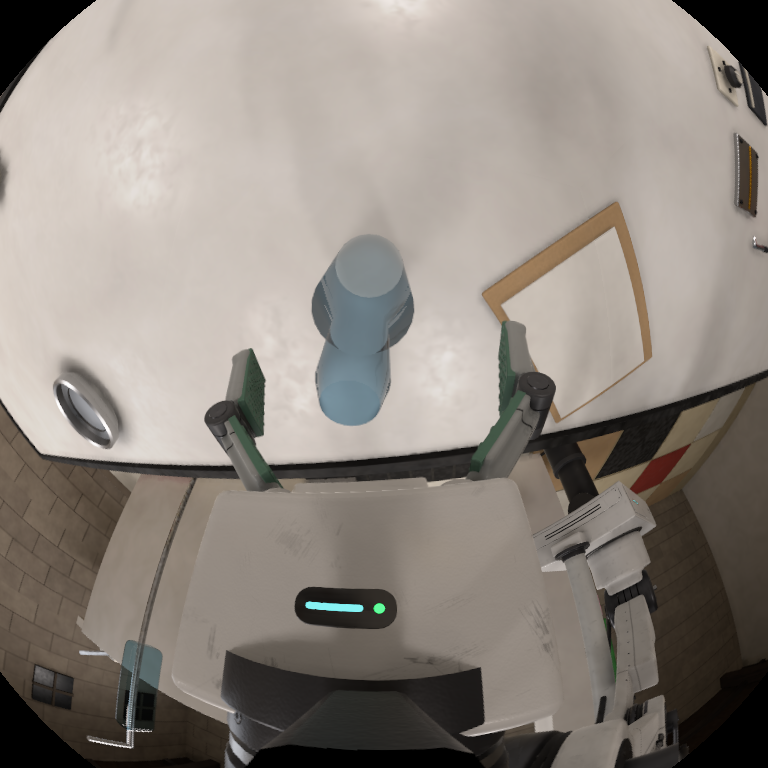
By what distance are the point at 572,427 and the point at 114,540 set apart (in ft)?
11.483

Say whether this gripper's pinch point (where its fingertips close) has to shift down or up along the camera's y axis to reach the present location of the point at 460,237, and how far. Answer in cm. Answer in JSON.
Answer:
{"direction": "up", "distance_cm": 17.3}

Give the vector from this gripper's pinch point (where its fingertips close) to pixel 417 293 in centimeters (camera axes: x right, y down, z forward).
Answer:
(5.1, -10.7, 22.9)

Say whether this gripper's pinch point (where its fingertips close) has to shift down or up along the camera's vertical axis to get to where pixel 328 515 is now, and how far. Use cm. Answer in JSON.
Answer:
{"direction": "down", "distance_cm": 4.7}

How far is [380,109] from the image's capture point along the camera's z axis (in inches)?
9.10

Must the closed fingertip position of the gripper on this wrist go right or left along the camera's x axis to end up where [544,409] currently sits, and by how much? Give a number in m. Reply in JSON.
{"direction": "right", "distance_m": 0.067}

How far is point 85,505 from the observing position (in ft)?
6.130

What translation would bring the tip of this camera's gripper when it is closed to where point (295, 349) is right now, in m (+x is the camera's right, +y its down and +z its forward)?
(-0.135, -0.036, 0.283)

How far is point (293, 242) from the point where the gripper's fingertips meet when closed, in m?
0.271

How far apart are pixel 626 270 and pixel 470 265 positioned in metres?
0.280

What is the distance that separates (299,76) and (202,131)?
5.71 inches

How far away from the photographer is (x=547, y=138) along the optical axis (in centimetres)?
23.6

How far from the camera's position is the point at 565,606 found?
42.26 inches

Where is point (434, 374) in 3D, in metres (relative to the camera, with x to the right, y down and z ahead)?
(0.083, -0.016, 0.472)

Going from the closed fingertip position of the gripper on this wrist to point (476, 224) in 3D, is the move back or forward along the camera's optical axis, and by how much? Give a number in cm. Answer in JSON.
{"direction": "forward", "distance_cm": 16.6}

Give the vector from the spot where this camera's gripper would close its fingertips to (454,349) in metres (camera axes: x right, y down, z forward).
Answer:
(0.115, -0.036, 0.285)

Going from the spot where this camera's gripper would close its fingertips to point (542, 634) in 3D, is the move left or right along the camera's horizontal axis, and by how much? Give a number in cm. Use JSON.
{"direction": "right", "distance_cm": 3.2}

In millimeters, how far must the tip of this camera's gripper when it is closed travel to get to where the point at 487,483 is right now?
110

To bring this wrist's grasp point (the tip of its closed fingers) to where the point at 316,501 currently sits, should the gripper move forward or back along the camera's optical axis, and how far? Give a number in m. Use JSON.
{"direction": "back", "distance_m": 0.097}

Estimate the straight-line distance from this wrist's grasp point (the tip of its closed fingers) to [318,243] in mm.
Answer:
259
